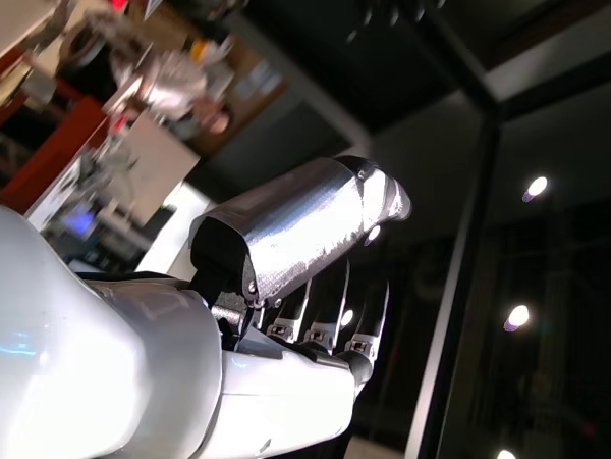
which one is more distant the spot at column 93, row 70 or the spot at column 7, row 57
The spot at column 93, row 70.

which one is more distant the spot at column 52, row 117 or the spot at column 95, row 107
The spot at column 52, row 117.

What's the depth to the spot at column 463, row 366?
That's 3.23 m.

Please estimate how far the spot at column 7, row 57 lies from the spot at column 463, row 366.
approx 3.39 m

